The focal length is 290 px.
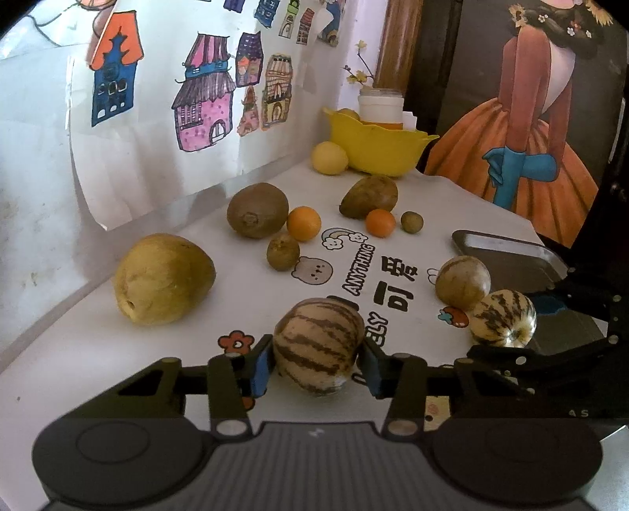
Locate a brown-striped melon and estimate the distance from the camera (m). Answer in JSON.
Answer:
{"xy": [317, 345], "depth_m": 0.125}

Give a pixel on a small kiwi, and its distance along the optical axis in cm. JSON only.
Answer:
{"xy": [283, 252], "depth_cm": 22.9}

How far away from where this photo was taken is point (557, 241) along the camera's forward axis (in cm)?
73.8

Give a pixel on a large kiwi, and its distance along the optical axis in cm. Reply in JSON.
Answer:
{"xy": [257, 210], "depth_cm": 24.7}

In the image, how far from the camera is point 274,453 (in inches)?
2.00

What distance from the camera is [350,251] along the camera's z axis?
28.4 cm

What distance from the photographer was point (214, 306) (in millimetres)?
194

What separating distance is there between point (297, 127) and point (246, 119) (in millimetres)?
162

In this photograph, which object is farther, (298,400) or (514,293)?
(514,293)

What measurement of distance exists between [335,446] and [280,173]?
0.43m

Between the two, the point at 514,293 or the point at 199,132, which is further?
the point at 199,132

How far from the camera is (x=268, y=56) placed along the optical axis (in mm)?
273

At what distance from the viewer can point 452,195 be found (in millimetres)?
518

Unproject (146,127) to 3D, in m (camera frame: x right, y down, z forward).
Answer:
(-0.129, -0.109, 0.173)

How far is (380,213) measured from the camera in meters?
0.31

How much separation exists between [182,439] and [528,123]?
97.0 cm

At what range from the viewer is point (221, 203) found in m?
0.31

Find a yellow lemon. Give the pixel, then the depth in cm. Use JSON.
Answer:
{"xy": [330, 157], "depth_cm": 44.5}

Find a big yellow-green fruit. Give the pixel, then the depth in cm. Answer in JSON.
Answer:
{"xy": [163, 278], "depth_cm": 14.3}

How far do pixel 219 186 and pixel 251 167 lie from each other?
0.178 feet

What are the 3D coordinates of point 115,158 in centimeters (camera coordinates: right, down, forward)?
(-14.0, -7.9, 15.6)

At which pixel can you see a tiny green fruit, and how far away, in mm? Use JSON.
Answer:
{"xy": [412, 222], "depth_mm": 333}

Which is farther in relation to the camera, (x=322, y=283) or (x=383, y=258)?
(x=383, y=258)
